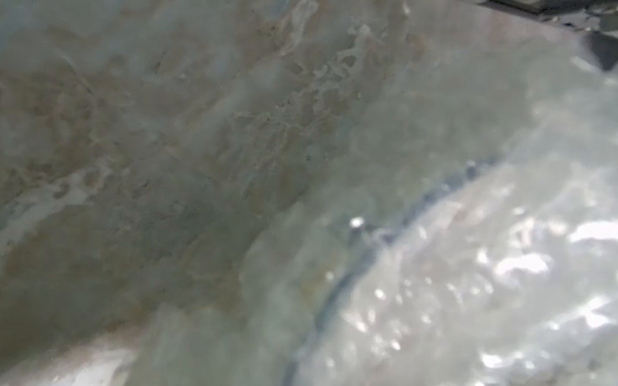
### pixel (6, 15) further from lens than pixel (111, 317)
no

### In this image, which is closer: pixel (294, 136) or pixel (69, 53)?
pixel (69, 53)

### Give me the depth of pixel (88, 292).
about 10.6 centimetres

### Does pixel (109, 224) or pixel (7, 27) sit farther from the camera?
pixel (109, 224)

